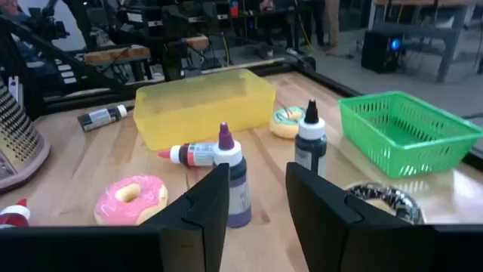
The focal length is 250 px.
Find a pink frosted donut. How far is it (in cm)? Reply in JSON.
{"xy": [123, 207], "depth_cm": 27.2}
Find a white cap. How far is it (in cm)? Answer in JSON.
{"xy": [311, 131], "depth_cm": 25.3}
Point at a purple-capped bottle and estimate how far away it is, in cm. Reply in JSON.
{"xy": [227, 148], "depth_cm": 23.0}
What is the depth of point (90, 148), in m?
0.457
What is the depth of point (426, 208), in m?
0.262
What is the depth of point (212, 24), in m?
0.512
